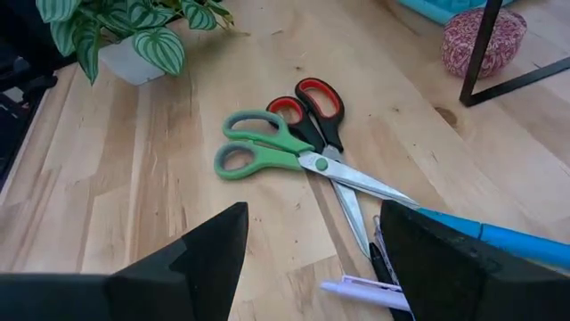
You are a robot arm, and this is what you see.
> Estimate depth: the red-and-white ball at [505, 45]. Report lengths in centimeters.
Roughly 23.7 centimeters
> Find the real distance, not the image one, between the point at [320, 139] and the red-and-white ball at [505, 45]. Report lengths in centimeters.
Roughly 17.1 centimeters
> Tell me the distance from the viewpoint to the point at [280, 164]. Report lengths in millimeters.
Roughly 259 millimeters
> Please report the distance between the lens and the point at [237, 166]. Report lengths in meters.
Roughly 0.284 meters
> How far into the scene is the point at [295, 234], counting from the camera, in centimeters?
Roughly 22.9 centimeters
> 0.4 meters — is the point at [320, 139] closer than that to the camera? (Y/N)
Y
